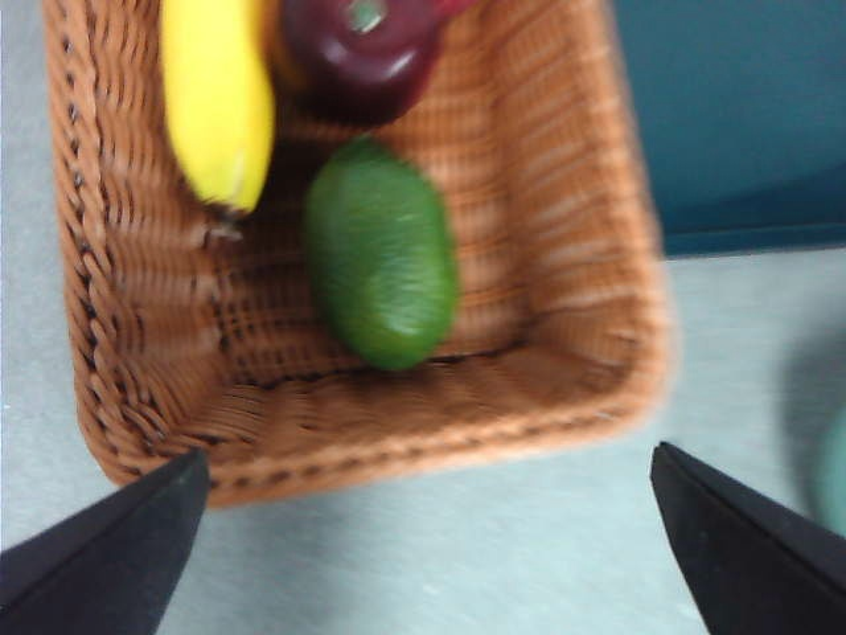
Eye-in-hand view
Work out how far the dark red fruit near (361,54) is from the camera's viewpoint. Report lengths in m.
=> approx. 0.206 meters
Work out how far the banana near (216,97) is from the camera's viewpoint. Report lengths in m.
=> approx. 0.209 meters
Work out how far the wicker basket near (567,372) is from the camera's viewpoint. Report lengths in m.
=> approx. 0.229 meters
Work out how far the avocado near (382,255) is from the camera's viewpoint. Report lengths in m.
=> approx. 0.204 meters
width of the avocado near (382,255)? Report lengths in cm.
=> approx. 5.3 centimeters
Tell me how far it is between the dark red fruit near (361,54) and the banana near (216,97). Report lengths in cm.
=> approx. 5.3 centimeters
